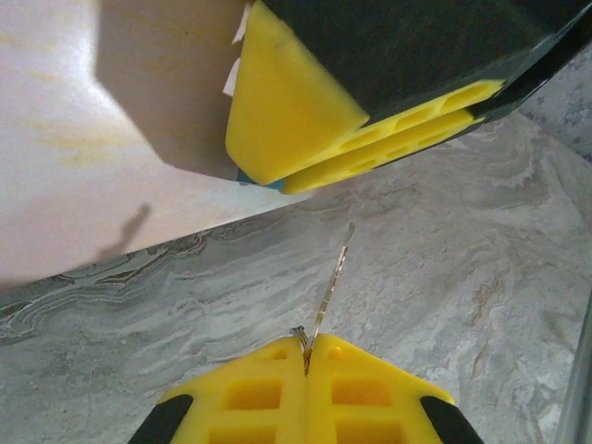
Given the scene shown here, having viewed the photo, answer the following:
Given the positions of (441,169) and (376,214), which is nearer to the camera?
(376,214)

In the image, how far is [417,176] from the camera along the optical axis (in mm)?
374

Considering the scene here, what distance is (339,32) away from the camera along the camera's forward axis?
2.68 inches

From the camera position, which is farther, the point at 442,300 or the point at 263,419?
the point at 442,300

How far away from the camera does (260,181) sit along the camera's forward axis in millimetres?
95

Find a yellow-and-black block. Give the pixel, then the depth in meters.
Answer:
(305, 103), 0.074 meters

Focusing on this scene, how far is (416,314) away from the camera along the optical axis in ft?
0.869

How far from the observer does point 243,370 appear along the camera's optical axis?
7.3 centimetres

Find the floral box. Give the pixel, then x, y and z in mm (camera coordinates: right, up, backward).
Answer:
[93, 139], at (-43, 17, -75)

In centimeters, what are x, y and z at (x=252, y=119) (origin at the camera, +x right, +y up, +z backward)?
(-1.1, 2.4, -8.5)

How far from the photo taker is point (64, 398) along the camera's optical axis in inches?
6.60

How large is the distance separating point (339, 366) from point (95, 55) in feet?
0.255

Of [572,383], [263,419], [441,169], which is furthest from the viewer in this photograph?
[441,169]

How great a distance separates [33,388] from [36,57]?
0.167 metres

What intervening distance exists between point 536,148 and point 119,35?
590mm

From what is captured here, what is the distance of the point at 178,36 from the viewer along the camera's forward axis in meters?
0.083

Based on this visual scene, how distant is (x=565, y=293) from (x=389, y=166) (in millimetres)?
203

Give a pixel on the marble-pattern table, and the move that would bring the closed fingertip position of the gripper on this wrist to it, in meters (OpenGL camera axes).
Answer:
[462, 260], offset (0.142, 0.002, -0.226)

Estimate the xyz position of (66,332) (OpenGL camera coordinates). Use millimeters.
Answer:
(-120, -56, -184)

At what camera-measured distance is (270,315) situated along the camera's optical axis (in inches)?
8.95
